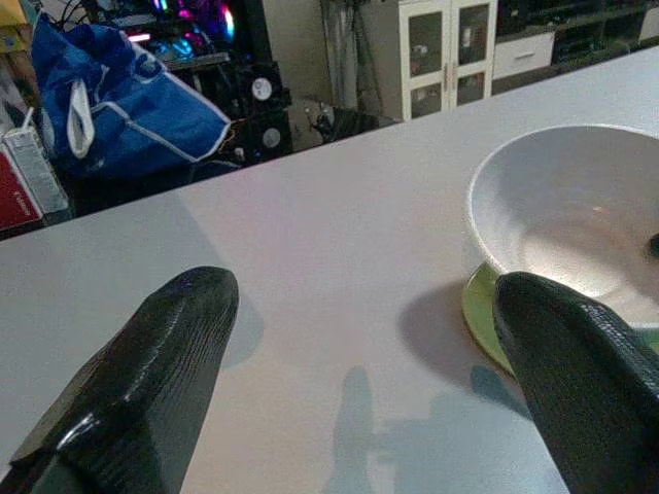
Query: Find the real distance, not the image one, between pixel [289, 141] and the white bowl seen at [565, 217]. Use cm. Answer in a sentence.
Result: A string stretched from pixel [289, 141] to the white bowl seen at [565, 217] would measure 80.6 cm.
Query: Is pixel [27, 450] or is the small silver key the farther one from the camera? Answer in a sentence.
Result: I can't spot any small silver key.
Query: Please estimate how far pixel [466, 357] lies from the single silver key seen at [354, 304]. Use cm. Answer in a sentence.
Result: I don't see a single silver key.
